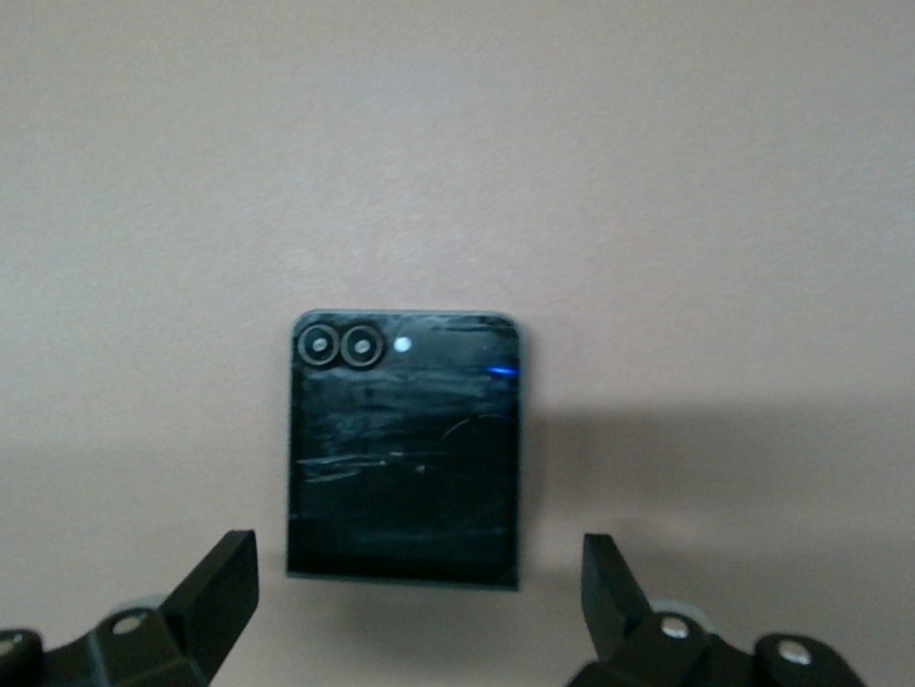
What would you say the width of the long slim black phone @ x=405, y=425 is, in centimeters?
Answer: Around 6.8 centimeters
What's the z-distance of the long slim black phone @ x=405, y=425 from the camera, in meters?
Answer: Around 0.164 meters
